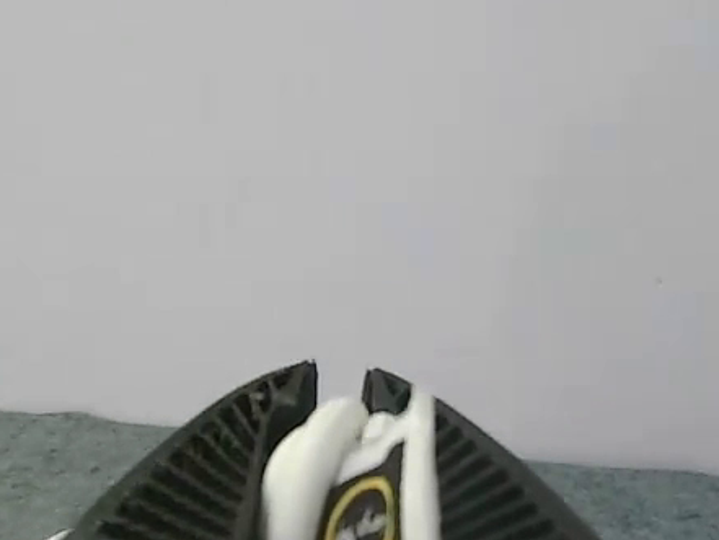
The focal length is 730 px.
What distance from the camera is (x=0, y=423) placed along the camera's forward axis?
0.632m

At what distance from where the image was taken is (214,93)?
49.2 centimetres

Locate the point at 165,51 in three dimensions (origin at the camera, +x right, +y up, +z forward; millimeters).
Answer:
(-128, 144, 485)

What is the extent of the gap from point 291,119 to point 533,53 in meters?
0.164

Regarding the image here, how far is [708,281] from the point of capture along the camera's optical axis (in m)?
0.496

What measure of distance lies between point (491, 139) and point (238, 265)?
20.7 cm

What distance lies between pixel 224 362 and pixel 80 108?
8.59 inches

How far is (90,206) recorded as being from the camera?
1.801 feet

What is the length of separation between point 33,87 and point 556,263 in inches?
15.02

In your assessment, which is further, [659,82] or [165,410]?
[165,410]

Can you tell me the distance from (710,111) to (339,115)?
0.235m

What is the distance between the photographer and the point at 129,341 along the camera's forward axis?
59.6cm

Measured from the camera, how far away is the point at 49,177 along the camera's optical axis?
544mm

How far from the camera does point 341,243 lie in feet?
1.725

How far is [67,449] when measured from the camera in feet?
1.937

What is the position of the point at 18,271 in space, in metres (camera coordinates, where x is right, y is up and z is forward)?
(-0.262, -0.001, 0.585)

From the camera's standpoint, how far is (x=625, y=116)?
1.488 feet

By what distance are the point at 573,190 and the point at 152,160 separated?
0.958ft

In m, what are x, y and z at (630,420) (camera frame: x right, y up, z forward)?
(0.203, -0.112, 0.549)
